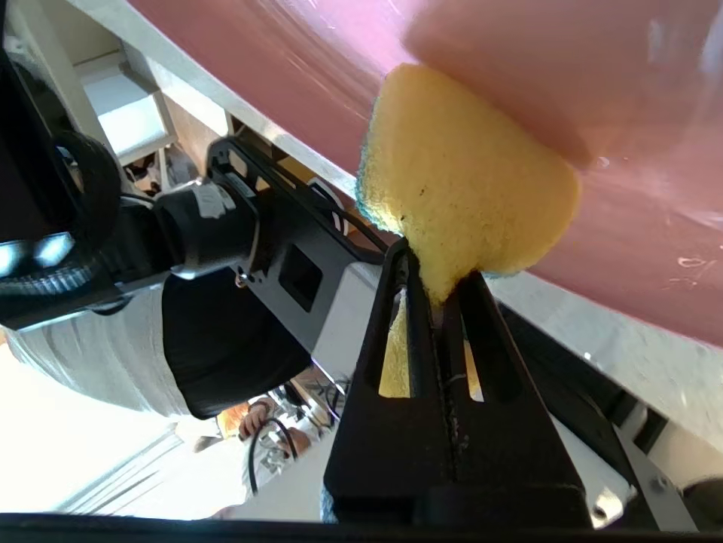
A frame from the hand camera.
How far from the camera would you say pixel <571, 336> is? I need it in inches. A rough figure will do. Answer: about 10 inches
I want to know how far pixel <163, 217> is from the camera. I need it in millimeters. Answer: about 441 millimeters
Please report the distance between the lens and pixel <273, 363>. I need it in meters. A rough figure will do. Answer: about 0.90 meters
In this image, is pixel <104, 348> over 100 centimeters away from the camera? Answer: no
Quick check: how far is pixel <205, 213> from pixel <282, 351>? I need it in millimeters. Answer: about 485 millimeters
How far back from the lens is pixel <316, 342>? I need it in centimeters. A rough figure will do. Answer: about 49 centimeters
